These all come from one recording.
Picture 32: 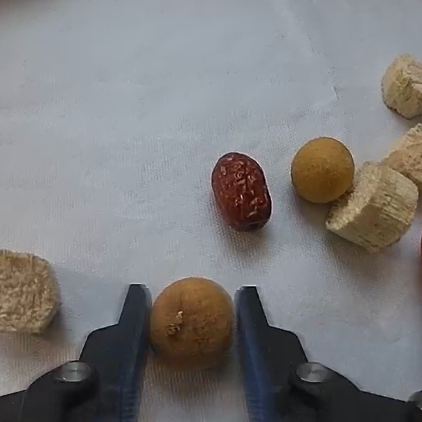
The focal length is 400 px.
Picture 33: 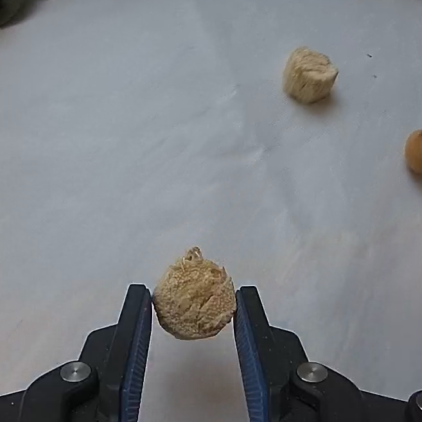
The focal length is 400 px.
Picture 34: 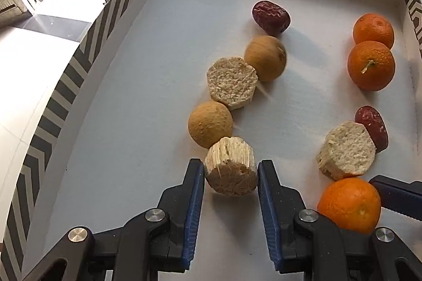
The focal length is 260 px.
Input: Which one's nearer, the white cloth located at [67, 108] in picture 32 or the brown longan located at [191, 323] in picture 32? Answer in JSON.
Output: {"result": "brown longan"}
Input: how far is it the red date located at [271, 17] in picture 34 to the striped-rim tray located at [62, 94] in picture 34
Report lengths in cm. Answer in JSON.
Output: {"result_cm": 13.7}
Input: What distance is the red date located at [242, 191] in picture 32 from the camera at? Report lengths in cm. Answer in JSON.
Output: {"result_cm": 13.2}
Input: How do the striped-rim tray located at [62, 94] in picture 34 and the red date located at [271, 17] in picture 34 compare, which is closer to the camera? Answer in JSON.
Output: {"result": "striped-rim tray"}
